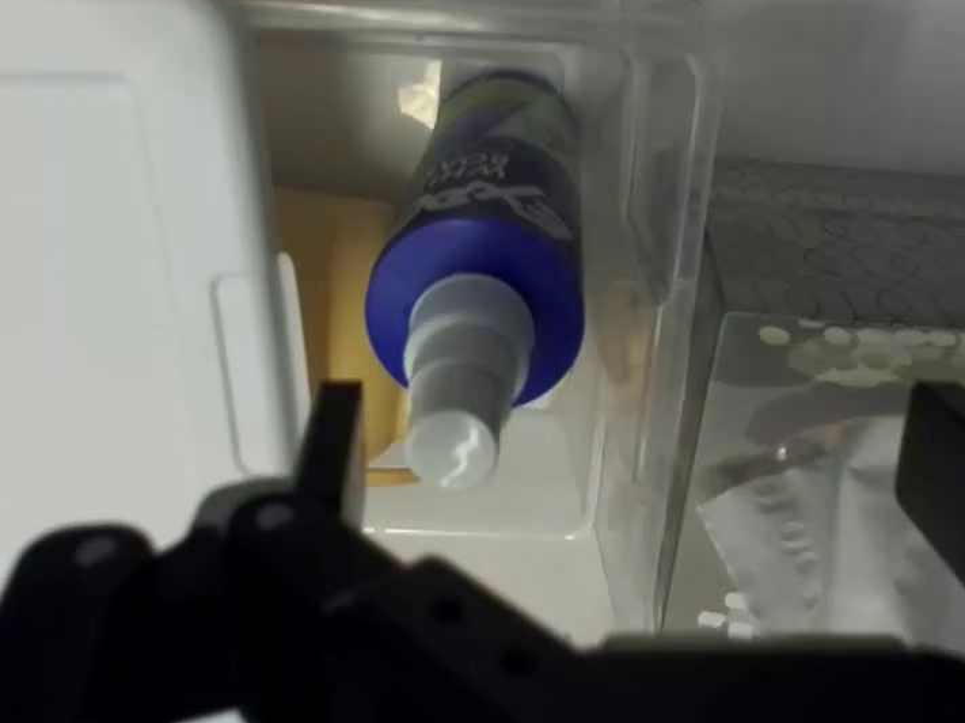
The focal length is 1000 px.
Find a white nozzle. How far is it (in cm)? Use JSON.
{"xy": [467, 347], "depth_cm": 19.8}
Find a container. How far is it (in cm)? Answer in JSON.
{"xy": [551, 531], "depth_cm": 42.2}
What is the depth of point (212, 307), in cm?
24.3
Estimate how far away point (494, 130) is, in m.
0.28
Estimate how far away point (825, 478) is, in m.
0.24
